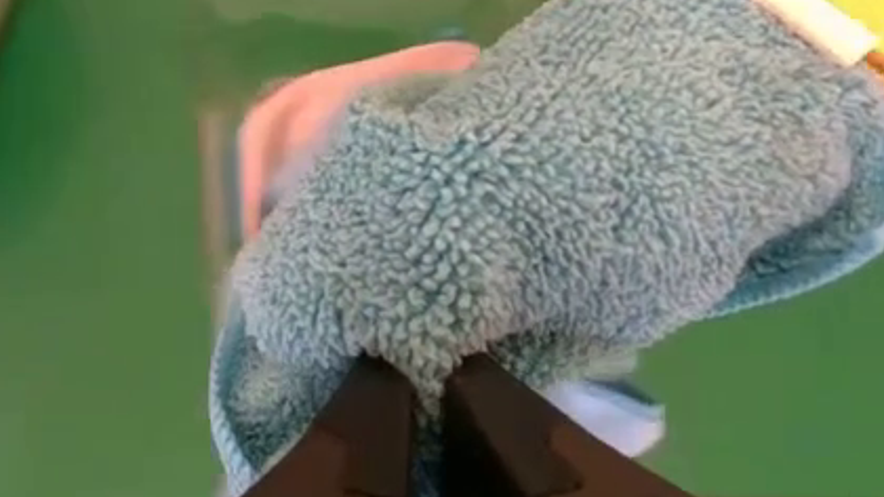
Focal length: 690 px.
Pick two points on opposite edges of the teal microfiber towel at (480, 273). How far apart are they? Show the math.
Actual size ≈ 12.1 cm
Edge pixels: (222, 457), (806, 42)
Size in the image = √((806 − 222)² + (457 − 42)²) = 716 px
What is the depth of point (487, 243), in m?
0.098
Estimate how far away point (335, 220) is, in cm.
10.2
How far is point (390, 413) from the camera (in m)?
0.077
